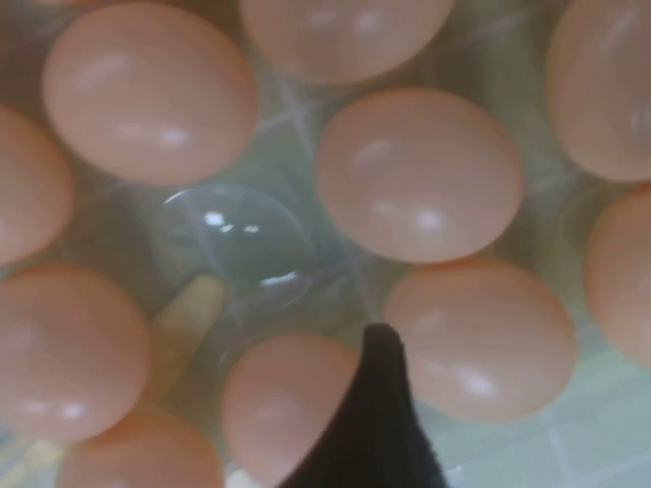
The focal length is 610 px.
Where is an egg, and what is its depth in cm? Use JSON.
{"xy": [150, 94], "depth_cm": 15.1}
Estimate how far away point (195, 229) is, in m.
0.194
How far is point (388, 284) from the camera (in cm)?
19.6
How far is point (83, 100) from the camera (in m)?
0.152
